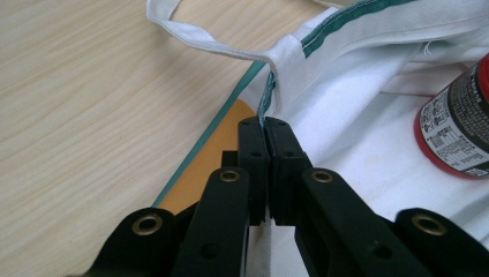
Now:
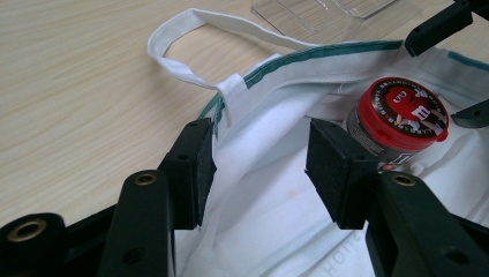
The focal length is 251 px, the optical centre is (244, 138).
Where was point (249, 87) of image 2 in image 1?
[308, 55]
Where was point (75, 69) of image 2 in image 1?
[73, 39]
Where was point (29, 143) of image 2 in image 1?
[22, 136]
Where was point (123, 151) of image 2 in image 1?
[134, 144]
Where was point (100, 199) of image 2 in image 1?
[108, 207]
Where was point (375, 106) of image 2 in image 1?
out of view
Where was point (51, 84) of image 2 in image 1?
[45, 60]
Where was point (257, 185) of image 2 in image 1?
hidden
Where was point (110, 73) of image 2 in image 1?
[114, 42]
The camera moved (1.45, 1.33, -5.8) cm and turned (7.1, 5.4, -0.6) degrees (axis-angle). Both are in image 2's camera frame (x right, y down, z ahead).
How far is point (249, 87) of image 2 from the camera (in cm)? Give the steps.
Same point in image 1: (308, 55)
Lens distortion: small
With the camera's turn undone = (308, 55) rotated by (-7.1, -5.4, 0.6) degrees = (282, 90)
Parallax in x = 282 - 249 = 33 px
Pixels from centre = 282 - 244 = 38 px
Depth = (focal length * move right - pixels from centre * move ahead) / parallax = (251 * 1.45 - 38 * (-5.8)) / 33 = (363.95 - (-220.4)) / 33 = 584.35 / 33 = 17.7 cm
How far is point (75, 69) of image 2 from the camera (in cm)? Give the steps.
Same point in image 1: (73, 39)
Lens distortion: small
With the camera's turn undone = (73, 39) rotated by (-7.1, -5.4, 0.6) degrees = (45, 66)
Parallax in x = 45 - 75 = -30 px
Pixels from centre = 45 - 244 = -199 px
Depth = (focal length * move right - pixels from centre * move ahead) / parallax = (251 * 1.45 - (-199) * (-5.8)) / (-30) = (363.95 - 1154.2) / (-30) = -790.25 / (-30) = 26.3 cm
